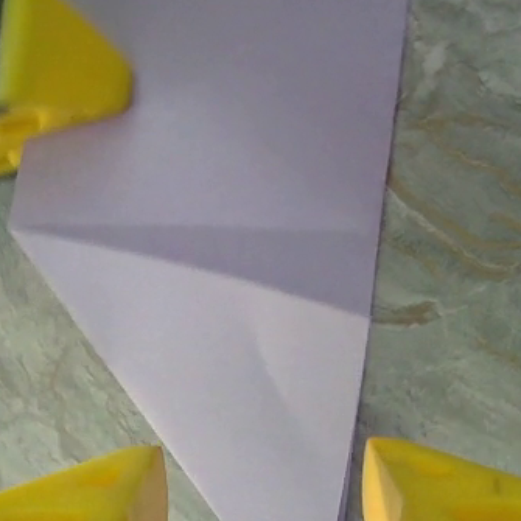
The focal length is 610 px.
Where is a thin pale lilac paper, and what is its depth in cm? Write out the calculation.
Pixel: (199, 226)
Edge pixels: (13, 227), (374, 274)
Size in the image = √((374 − 13)² + (274 − 227)²) = 364 px
Physical size ≈ 9.9 cm
Depth = focal length × physical size / size in the image = 610 × 9.9 / 364 = 16.6 cm
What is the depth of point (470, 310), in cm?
15.4
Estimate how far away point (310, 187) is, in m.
0.172
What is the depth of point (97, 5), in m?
0.172
